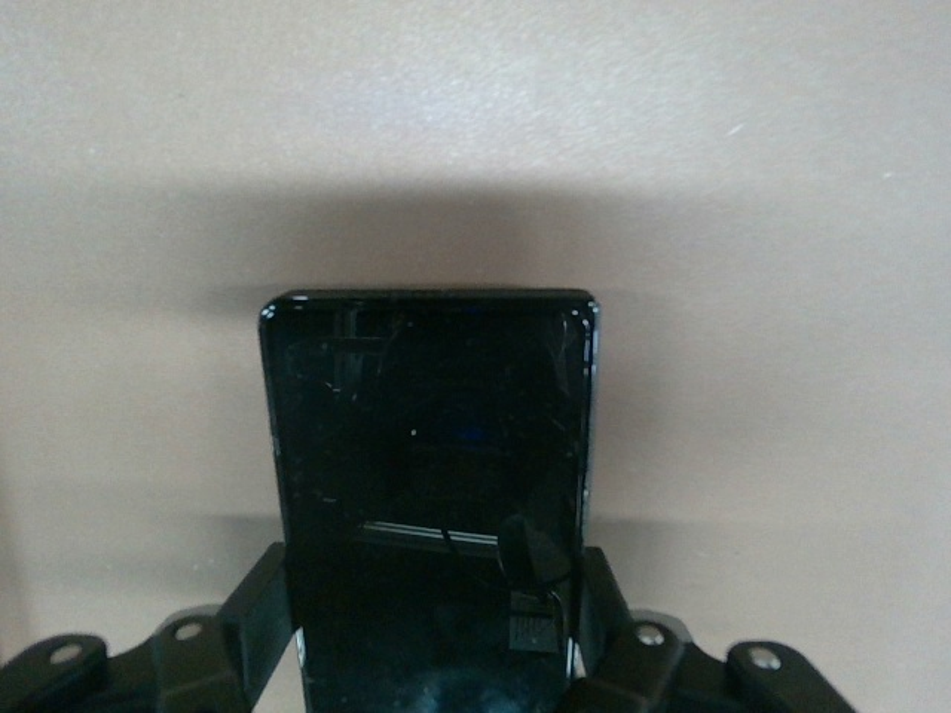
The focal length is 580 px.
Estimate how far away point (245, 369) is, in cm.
14.2
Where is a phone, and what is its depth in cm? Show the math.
Position in the image: (431, 409)
Edge pixels: (281, 501), (586, 501)
Size in the image = 586 - 281 = 305 px
Real size ~ 6.7 cm
Depth = focal length * real size / size in the image = 580 * 6.7 / 305 = 12.7 cm
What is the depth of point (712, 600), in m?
0.160
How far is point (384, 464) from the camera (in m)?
0.123
